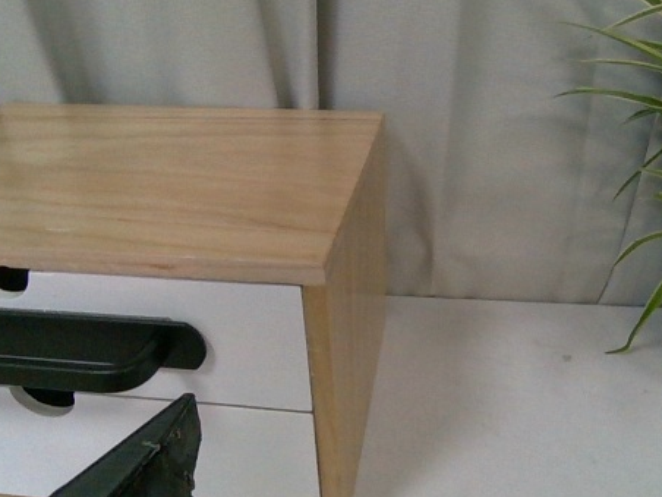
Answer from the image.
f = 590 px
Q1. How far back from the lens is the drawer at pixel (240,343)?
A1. Around 29.3 cm.

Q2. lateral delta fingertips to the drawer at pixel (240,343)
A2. Left 7.8 cm.

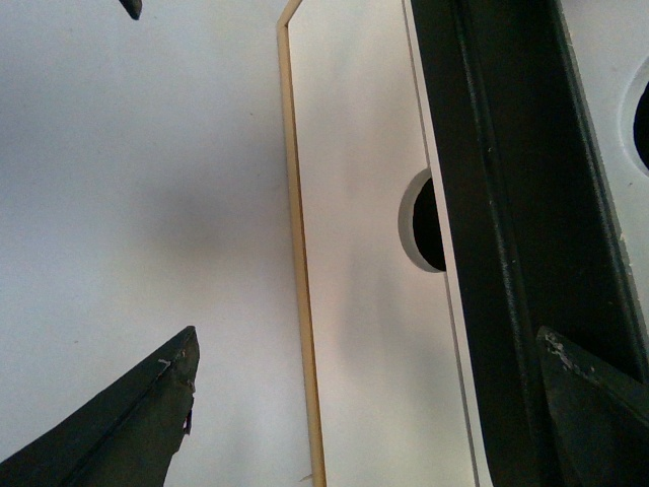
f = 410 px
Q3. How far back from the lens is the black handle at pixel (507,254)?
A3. Around 8.9 cm.

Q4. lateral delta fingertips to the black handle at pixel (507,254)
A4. Right 3.2 cm.

